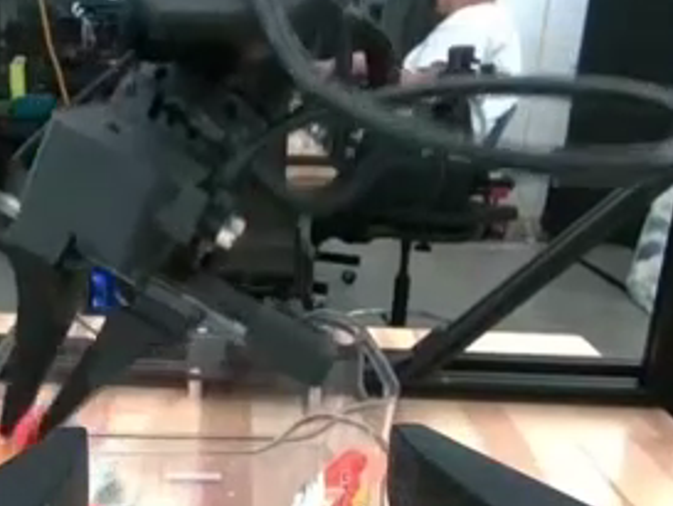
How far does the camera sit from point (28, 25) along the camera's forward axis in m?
4.48

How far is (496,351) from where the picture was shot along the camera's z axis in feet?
2.87

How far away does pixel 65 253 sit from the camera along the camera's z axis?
251mm

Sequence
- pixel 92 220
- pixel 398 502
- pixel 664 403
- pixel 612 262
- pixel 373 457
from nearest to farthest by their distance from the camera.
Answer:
pixel 398 502 < pixel 92 220 < pixel 373 457 < pixel 664 403 < pixel 612 262

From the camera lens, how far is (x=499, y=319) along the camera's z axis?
2.547 ft

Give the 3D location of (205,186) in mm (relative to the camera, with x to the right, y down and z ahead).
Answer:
(-43, -22, 259)

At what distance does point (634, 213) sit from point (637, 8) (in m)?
3.80

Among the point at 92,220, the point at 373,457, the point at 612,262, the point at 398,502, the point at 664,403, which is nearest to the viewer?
the point at 398,502

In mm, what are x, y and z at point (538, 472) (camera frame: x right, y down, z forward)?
(156, 174, 665)

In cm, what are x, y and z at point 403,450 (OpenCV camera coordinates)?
(0.8, 2.5, 10.3)

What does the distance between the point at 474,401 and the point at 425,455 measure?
71.1 centimetres

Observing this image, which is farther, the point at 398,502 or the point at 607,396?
the point at 607,396

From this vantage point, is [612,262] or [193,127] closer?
[193,127]

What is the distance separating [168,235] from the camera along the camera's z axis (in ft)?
0.81

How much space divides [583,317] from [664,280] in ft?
10.39

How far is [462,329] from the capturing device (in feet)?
2.56

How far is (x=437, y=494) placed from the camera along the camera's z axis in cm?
9.3

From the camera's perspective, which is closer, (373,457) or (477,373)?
(373,457)

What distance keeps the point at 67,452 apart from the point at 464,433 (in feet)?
2.17

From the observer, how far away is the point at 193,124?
25.1 centimetres

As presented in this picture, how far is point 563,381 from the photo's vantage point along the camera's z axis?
2.669 ft

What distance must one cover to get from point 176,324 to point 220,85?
0.257 ft
